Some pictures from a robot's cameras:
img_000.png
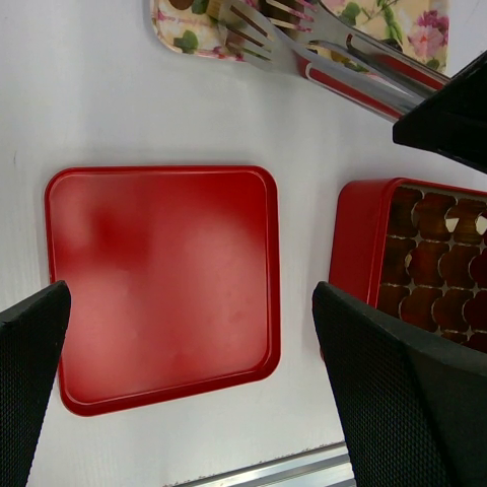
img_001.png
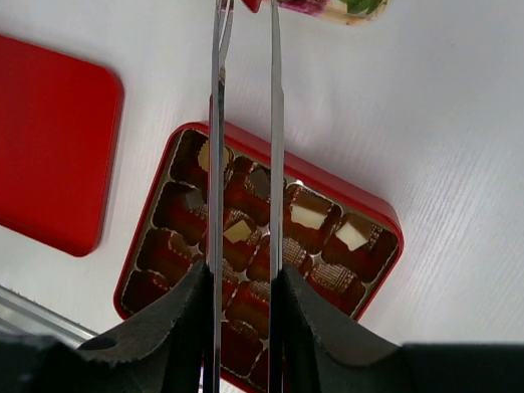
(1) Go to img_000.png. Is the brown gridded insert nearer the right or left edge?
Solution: Right
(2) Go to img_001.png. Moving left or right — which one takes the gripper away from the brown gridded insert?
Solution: Right
